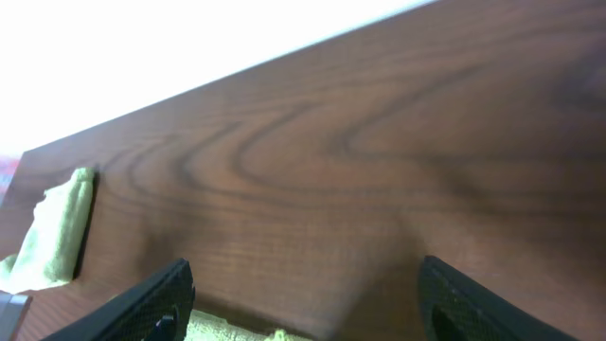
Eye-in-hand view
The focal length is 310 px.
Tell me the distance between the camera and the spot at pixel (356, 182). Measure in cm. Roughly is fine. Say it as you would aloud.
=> twenty-one centimetres
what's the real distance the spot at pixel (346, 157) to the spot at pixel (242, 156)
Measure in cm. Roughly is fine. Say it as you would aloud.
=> eleven centimetres
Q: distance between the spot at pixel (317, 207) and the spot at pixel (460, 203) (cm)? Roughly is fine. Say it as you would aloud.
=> nine centimetres
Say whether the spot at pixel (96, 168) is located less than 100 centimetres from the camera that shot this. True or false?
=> true
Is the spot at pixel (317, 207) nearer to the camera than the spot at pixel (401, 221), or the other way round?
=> the spot at pixel (401, 221)
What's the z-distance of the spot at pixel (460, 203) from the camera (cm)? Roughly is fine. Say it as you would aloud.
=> seventeen centimetres
